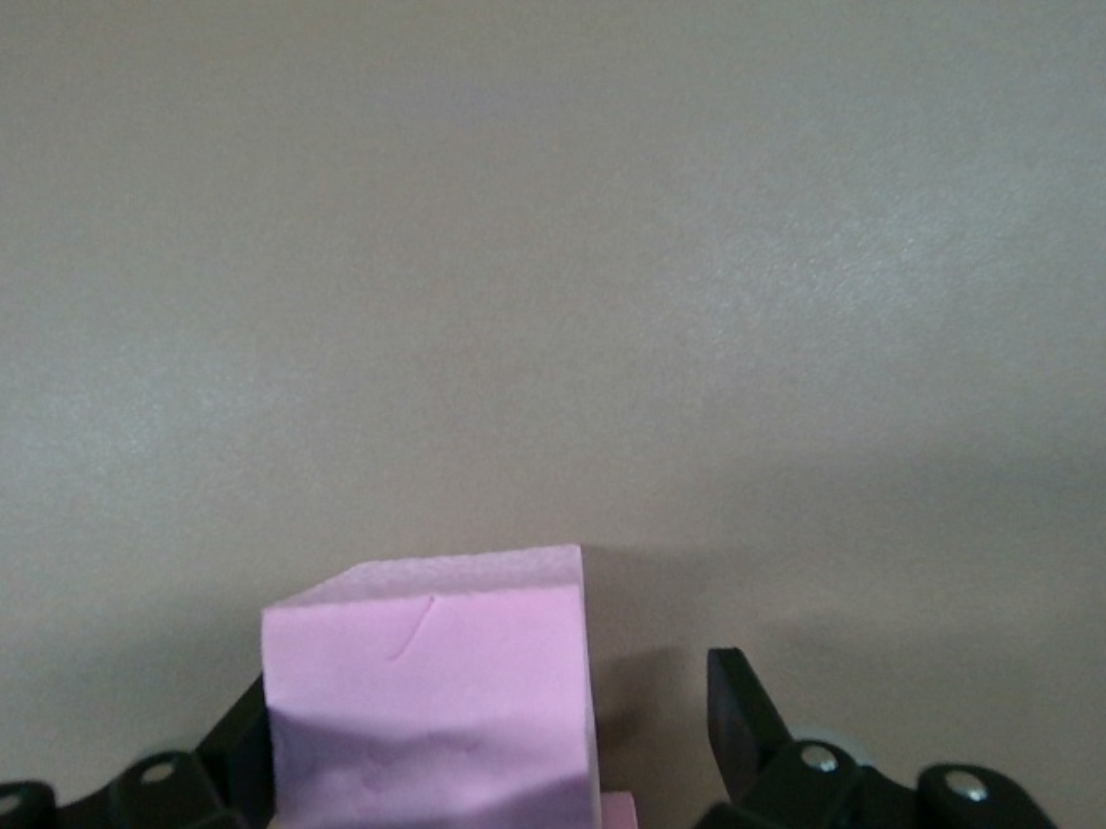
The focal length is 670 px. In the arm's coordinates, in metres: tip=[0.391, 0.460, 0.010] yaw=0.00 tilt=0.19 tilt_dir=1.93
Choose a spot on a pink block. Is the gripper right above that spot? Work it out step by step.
Pink block: at (427, 689)
Spot straight below the gripper: (513, 660)
Offset right in the image ≈ -0.009 m
Offset up in the image ≈ 0.009 m (as if seen from straight overhead; perspective puts the point's pixel below the landing spot)
Image right, in the arm's axes = (cos(yaw), sin(yaw)) = (cos(0.00), sin(0.00)) = (1.000, 0.000)
Image up, in the arm's axes = (-sin(yaw), cos(yaw)) = (0.000, 1.000)
Move = offset right × image right + offset up × image up = -0.009 × (1.000, 0.000) + 0.009 × (0.000, 1.000) = (-0.009, 0.009) m
Goal = tip + move = (0.391, 0.460) + (-0.009, 0.009) = (0.382, 0.469) m
Length of the move = √((-0.009)² + 0.009²) = 0.013 m
Lined up (within 0.02 m)? 0.013 < 0.02, so yes
